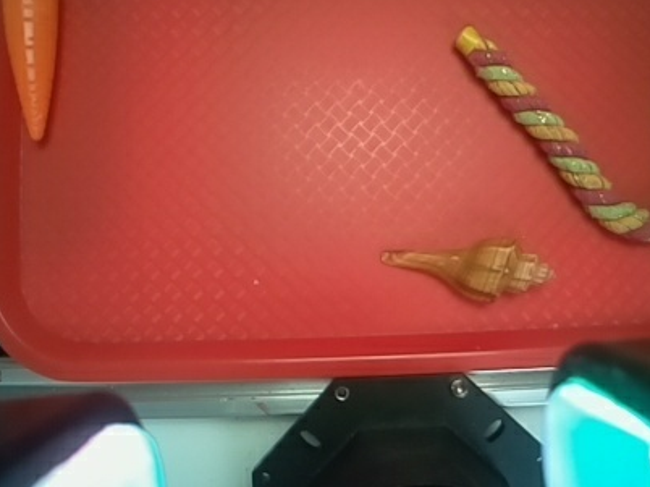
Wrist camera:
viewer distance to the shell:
25.9 cm
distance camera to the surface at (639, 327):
28.0 cm
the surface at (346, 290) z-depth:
28.6 cm
